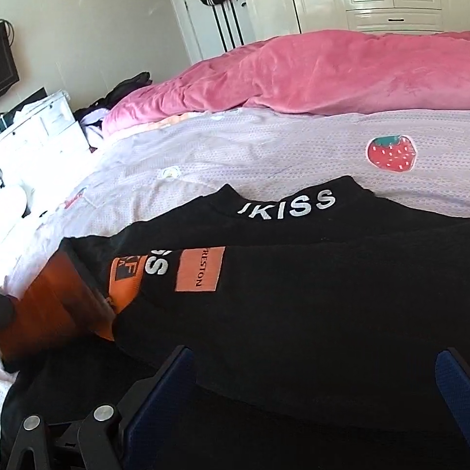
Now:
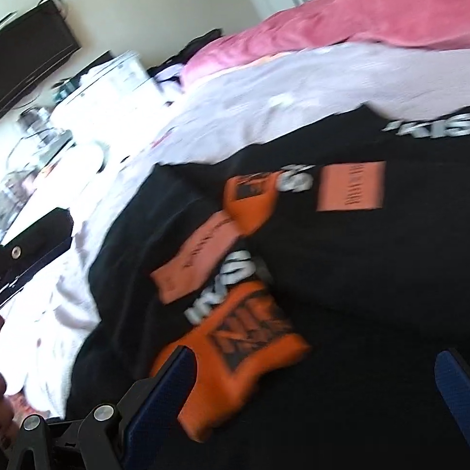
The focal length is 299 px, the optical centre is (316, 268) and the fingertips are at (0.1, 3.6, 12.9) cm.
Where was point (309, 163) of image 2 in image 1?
[170, 247]
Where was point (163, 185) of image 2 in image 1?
[65, 261]
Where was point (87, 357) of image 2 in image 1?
[10, 405]
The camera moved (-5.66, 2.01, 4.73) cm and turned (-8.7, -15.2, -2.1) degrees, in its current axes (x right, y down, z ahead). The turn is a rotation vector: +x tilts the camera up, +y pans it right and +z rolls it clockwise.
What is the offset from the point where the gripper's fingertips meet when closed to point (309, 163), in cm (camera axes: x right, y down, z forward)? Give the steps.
Match in image 1: (170, 247)
Lens distortion: too large to triangulate
Depth by eye ~ 23.3 cm
Right of the camera ~ -0.5 cm
Down from the camera ~ -8.6 cm
From the fingertips = (right, down, depth) - fingertips = (-0.5, -8.6, 23.3) - (0.1, 3.6, 12.9) = (-0.6, -12.2, 10.4) cm
Between the fingers? no
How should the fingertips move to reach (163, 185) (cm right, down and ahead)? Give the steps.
Match in image 1: (65, 261)
Lens distortion: too large to triangulate
Depth by eye ~ 26.2 cm
Right of the camera ~ -15.3 cm
Down from the camera ~ -8.3 cm
From the fingertips = (right, down, depth) - fingertips = (-15.3, -8.3, 26.2) - (0.1, 3.6, 12.9) = (-15.4, -11.9, 13.3) cm
Between the fingers? no
